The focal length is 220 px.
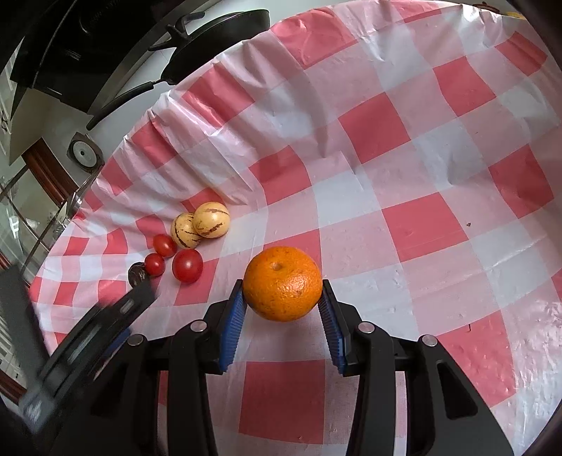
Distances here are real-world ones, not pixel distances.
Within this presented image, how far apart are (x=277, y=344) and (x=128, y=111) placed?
1.067 metres

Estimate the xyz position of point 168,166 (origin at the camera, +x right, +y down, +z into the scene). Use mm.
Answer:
(-133, -79, 224)

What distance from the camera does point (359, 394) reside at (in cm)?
4.9

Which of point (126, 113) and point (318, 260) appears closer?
point (318, 260)

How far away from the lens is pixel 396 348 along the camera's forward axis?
0.067 metres

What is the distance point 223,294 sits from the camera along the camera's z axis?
0.612ft

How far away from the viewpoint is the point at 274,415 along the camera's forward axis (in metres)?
0.095

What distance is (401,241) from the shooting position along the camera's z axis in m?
0.136

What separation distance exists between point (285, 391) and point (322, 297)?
2.55 inches

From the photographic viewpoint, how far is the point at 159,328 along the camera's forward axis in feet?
0.643

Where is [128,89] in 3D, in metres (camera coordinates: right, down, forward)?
(-0.653, -0.613, 0.598)

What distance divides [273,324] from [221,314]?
0.065 m

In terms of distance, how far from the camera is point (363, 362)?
63mm

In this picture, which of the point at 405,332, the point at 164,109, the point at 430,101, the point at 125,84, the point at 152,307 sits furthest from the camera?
the point at 125,84

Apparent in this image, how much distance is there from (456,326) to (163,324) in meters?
0.256

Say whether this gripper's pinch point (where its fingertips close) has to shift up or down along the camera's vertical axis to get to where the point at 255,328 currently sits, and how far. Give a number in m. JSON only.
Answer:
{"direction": "down", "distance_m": 0.033}

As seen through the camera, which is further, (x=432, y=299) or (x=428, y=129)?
(x=428, y=129)

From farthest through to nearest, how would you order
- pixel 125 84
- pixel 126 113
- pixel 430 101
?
1. pixel 126 113
2. pixel 125 84
3. pixel 430 101

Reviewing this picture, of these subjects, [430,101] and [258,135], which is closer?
[430,101]

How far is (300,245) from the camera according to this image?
0.598ft

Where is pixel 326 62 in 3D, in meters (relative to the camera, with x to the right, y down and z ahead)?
(0.037, -0.142, 0.137)

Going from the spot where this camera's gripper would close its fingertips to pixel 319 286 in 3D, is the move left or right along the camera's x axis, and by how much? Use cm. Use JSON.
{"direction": "right", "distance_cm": 1.9}

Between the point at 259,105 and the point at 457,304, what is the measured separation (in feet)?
0.713

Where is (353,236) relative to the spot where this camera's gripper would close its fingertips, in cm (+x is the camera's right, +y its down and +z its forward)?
(5.5, -3.3, 3.2)

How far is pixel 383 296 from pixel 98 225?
0.472 meters

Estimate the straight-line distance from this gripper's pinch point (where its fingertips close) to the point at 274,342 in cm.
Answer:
3.8

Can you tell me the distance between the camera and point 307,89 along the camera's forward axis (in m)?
0.158
